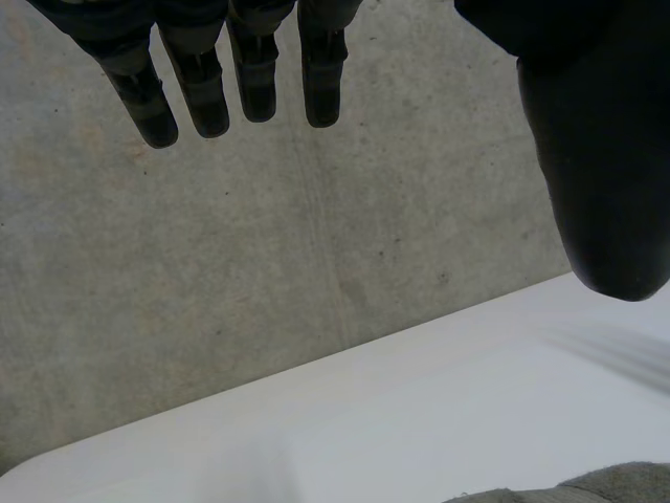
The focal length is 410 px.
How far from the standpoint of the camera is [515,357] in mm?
581

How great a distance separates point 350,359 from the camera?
0.704 metres

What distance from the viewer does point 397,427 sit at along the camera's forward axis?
1.599 feet

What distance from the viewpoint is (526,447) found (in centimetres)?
40.6

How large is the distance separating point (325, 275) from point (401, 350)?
18.3 cm

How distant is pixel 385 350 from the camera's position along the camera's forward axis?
0.708m

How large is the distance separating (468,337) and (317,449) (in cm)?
32.5

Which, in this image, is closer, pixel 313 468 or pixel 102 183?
pixel 313 468

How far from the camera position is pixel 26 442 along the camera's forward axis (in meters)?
0.619

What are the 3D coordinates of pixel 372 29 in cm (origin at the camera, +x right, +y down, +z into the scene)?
(6.1, -38.0, 69.0)

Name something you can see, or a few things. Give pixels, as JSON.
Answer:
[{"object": "towel", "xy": [587, 490]}]

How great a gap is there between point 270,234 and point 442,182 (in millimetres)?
331

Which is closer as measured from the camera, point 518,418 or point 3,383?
point 518,418

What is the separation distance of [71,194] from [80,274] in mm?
118

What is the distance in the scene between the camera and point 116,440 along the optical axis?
0.610 meters

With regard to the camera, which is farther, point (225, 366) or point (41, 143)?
point (225, 366)

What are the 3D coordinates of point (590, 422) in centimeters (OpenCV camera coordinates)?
(26.2, 17.3, 41.9)

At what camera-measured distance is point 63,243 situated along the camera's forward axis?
1.972ft
